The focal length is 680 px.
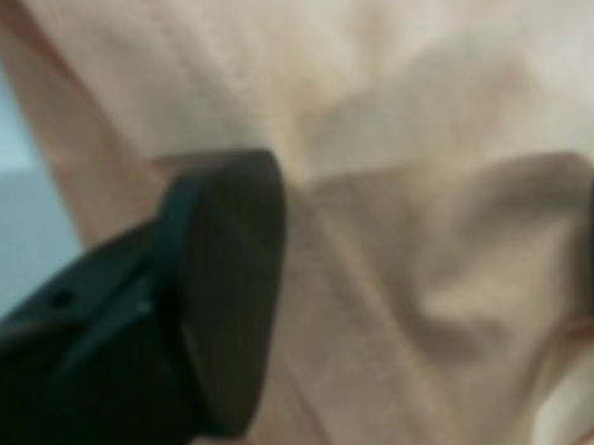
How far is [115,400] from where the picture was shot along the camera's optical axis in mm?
81

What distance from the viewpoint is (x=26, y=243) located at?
13.9 cm

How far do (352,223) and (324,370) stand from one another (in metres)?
0.03

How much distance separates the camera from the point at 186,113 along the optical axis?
110mm

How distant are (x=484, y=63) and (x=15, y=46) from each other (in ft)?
0.26

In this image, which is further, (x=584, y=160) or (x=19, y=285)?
(x=19, y=285)

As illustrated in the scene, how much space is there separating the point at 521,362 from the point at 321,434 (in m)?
0.04

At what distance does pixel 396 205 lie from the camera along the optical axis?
0.11m

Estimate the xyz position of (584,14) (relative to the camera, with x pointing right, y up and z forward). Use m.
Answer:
(0.045, 0.033, 0.100)

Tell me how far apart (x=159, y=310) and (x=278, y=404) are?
0.04 metres

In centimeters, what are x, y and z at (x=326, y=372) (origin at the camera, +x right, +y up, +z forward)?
(0.6, -2.6, 11.7)

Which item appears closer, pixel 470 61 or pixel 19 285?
pixel 470 61

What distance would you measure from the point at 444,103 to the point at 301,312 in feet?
0.14

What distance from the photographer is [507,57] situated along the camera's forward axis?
10.2 centimetres

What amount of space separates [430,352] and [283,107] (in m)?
0.05

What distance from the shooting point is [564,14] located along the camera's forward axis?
10.0 centimetres

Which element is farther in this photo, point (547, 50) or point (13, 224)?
point (13, 224)

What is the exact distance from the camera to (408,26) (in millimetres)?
105

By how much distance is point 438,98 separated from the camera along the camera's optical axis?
4.11 inches

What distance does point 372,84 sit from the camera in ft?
0.35

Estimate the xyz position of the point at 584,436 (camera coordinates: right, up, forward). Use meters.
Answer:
(0.052, -0.039, 0.114)
